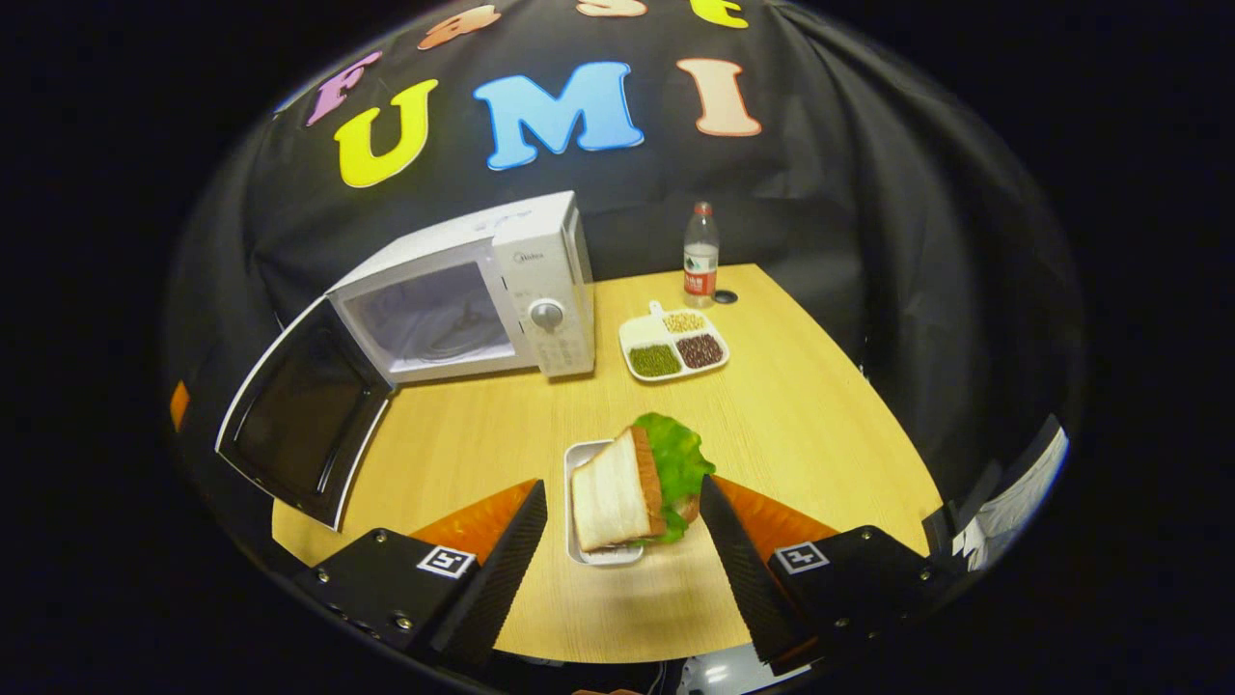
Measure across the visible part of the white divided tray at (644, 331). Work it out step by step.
Physical size ≈ 15.7 cm
Edges: (622, 350), (714, 327)
Size in pixels = √((714 − 622)² + (350 − 327)²) = 95 px
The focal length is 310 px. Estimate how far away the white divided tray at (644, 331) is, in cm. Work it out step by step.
Distance = focal length × physical size / size in pixels = 310 × 15.7 / 95 = 51.2 cm
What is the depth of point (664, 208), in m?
0.60
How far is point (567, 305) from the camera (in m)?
0.37
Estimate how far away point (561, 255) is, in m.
0.32
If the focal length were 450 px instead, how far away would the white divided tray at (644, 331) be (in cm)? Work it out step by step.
Distance = focal length × physical size / size in pixels = 450 × 15.7 / 95 = 74.4 cm
